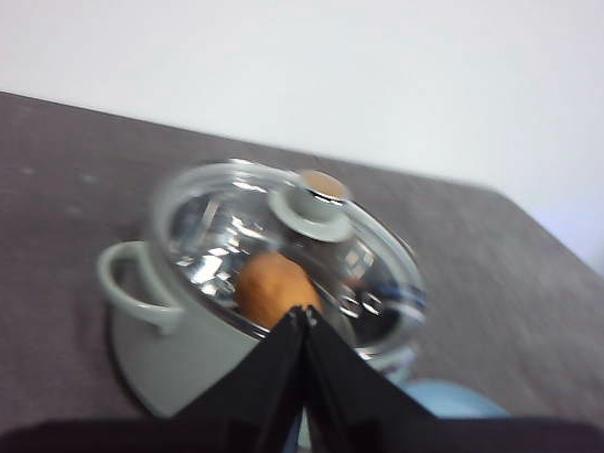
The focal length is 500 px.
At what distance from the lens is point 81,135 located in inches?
27.27

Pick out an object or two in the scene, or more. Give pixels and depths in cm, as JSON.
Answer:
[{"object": "orange-brown potato", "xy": [276, 289], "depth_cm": 40.1}]

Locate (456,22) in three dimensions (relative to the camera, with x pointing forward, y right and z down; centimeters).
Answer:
(89.5, 27.7, -36.5)

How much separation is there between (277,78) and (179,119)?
18.0cm

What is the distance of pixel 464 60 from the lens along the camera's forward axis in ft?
3.129

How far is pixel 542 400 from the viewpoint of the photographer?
0.585 meters

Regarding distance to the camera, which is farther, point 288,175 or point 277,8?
point 277,8

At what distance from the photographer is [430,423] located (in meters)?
0.057

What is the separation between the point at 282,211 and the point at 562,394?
17.88 inches

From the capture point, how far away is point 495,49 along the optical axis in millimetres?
963

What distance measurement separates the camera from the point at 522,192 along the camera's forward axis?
1280 mm

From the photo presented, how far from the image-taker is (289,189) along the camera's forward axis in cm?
39.7

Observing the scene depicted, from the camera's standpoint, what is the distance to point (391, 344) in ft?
1.158

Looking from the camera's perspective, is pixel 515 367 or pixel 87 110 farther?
pixel 87 110

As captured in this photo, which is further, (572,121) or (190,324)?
(572,121)

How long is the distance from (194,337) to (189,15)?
0.573 metres

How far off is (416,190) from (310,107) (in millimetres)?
268

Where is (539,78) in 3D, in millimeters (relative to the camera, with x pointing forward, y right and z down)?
(1054, 499, -311)
